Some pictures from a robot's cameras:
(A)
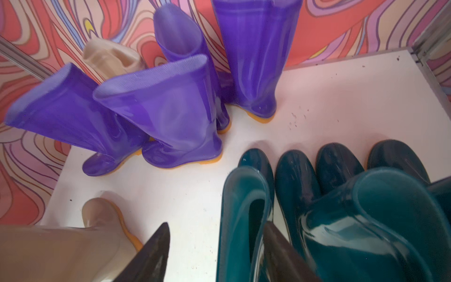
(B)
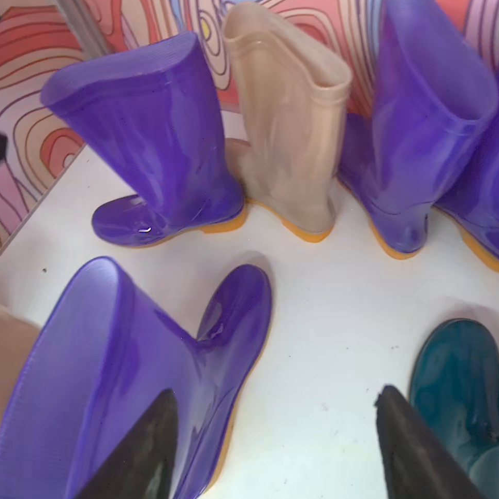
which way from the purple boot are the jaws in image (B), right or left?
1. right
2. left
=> 2
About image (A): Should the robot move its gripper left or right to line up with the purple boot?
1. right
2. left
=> 2
